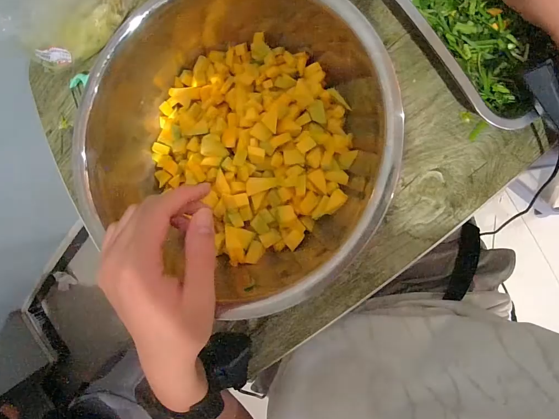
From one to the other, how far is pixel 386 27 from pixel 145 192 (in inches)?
12.26

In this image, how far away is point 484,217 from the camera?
39.41 inches

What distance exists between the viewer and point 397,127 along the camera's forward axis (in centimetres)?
21.5

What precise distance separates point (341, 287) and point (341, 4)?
0.265m

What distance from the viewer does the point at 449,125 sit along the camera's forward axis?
30.7 cm

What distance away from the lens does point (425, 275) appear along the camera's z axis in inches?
15.50

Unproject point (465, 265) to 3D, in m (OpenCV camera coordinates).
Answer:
(0.228, 0.072, 0.374)

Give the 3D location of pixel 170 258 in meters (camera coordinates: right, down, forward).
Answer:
(-0.076, 0.033, 0.224)

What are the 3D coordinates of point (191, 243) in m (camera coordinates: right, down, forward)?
(-0.061, 0.022, 0.227)

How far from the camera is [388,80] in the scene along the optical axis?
0.700 feet

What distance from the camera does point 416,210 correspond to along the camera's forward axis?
12.67 inches

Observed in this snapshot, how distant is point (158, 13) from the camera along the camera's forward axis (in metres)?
0.351

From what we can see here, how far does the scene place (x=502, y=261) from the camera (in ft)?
1.193

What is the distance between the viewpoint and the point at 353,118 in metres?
0.310
